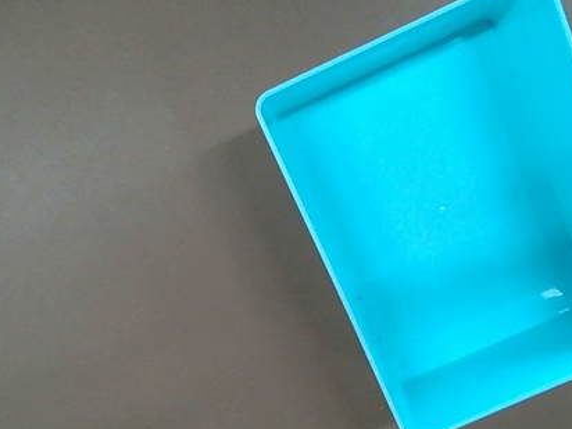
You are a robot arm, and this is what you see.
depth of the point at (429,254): 52 cm
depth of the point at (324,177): 52 cm
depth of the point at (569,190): 48 cm
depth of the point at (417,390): 51 cm
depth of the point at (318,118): 51 cm
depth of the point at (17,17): 52 cm
